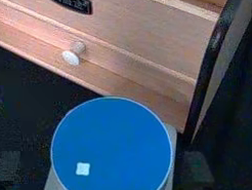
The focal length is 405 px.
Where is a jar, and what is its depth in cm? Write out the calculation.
Location: (113, 154)
Opposite edges: (52, 161), (173, 161)
Apparent size = 173 − 52 = 121 px
Physical size ≈ 5.2 cm
Depth = focal length × physical size / apparent size = 405 × 5.2 / 121 = 17.4 cm
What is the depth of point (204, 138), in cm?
23.5
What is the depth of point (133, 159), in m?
0.174
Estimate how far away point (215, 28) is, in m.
0.172
